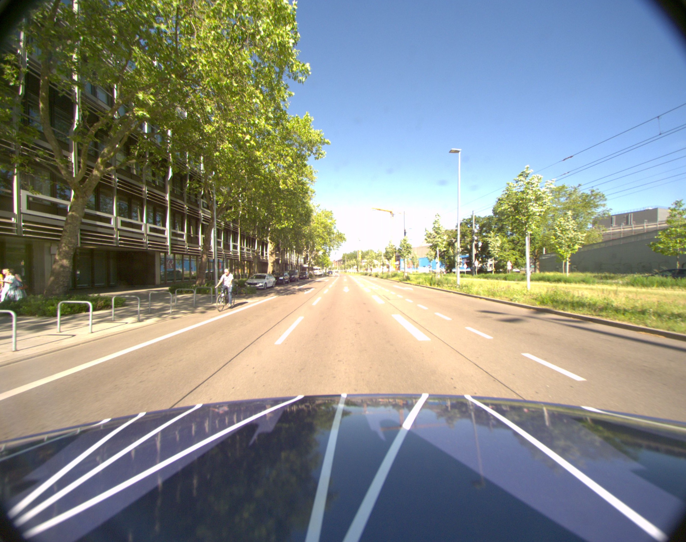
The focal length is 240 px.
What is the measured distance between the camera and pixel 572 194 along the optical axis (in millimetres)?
55180

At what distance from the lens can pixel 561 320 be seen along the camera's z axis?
6.95m

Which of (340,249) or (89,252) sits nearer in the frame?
(89,252)

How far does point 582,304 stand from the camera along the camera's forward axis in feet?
27.3

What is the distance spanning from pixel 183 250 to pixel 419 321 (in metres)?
24.4

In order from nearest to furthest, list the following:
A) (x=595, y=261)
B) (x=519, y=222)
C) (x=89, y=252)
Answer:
(x=519, y=222), (x=89, y=252), (x=595, y=261)

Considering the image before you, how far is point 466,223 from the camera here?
66.3 meters

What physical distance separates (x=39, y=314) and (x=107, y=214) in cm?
1227

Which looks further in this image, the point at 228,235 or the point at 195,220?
the point at 228,235

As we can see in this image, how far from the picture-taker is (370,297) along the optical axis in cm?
1421

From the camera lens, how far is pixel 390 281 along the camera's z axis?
3066cm

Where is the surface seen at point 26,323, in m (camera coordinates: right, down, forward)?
(-10.58, 1.65, 8.01)

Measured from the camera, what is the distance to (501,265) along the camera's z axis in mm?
51153

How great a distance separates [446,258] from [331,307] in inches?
2645

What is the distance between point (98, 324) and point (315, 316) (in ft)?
23.7

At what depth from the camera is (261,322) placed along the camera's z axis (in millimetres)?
8092

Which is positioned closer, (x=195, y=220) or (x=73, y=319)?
(x=73, y=319)

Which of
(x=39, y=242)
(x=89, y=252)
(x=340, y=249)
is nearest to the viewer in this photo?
(x=39, y=242)

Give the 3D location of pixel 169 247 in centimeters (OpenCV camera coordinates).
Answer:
(-1564, -239, 2151)

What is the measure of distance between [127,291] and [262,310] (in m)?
14.8

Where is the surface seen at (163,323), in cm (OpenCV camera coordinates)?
(-636, 175, 847)

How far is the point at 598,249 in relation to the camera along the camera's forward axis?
37.4 m

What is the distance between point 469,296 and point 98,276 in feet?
97.4
